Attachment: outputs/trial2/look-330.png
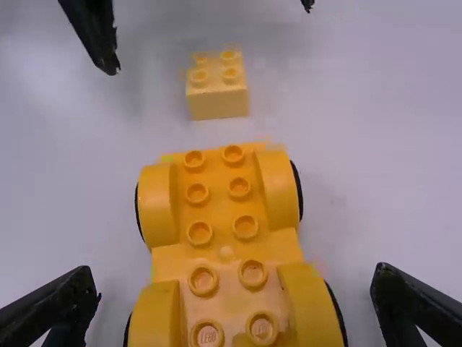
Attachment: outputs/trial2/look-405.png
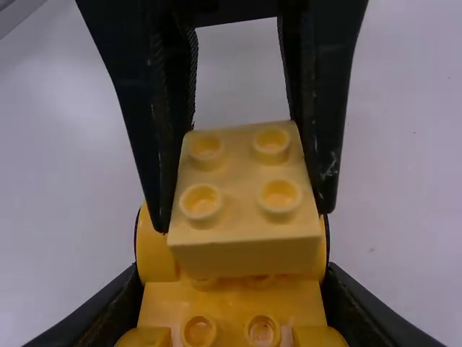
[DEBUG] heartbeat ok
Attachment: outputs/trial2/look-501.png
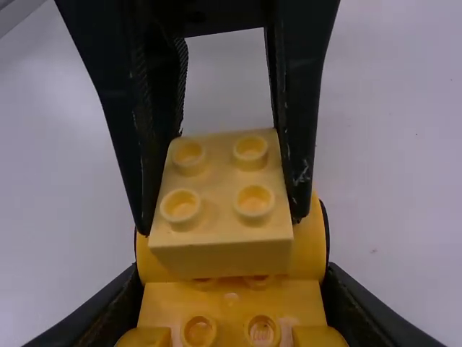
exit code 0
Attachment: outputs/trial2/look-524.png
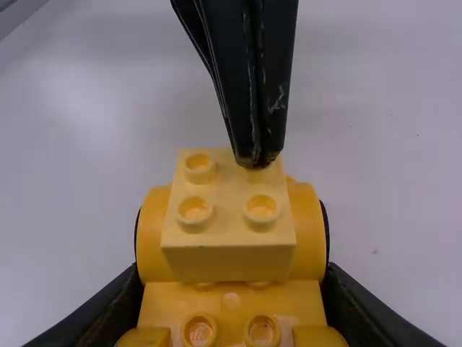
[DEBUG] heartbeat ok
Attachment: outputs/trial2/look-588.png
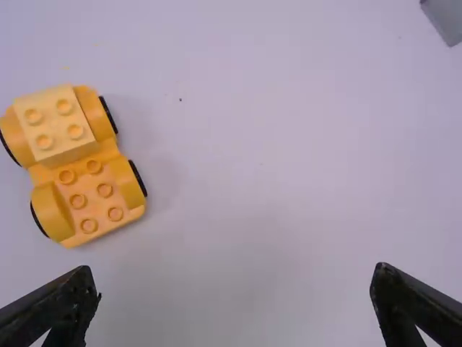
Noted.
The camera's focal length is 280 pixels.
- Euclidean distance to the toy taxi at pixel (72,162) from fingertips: 12.8 centimetres.
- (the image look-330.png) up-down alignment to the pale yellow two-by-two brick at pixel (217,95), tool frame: 4.7 centimetres up.
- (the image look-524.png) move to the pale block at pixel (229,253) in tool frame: 0.1 centimetres left; 2.6 centimetres up; 1.7 centimetres back.
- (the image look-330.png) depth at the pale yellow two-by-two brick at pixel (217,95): 14.6 centimetres.
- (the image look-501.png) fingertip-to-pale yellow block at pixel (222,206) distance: 3.9 centimetres.
